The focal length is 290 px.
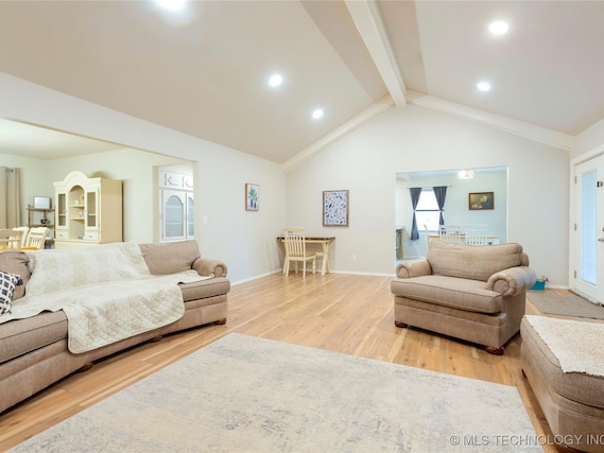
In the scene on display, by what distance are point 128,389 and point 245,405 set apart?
82 cm

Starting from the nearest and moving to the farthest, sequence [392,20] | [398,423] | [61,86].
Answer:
1. [398,423]
2. [61,86]
3. [392,20]

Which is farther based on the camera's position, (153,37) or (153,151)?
(153,151)

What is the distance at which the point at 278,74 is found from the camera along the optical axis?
390cm

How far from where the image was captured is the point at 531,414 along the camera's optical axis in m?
1.66

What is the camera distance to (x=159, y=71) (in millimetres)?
3088

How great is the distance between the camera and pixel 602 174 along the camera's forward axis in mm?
3676

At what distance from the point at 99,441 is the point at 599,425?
2331mm

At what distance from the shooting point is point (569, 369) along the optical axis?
134cm

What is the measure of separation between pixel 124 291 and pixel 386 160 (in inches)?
194

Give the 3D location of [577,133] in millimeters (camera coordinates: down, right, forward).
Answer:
(-1367, 4033, 4278)

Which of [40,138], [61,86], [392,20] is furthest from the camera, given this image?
[40,138]

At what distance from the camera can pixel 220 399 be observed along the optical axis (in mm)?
1816

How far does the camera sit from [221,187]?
498cm

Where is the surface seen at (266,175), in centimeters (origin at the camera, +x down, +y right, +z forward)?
(-108, -74, 620)

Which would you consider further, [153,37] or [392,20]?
[392,20]

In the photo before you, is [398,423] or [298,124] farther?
[298,124]

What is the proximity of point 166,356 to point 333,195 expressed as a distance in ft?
15.0

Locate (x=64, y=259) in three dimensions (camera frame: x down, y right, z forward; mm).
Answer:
(304, -2208, 2747)

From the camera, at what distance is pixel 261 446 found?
143 centimetres

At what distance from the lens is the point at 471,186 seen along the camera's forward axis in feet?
25.8

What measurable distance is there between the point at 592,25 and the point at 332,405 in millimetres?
3489

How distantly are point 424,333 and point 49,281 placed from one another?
3.45 metres
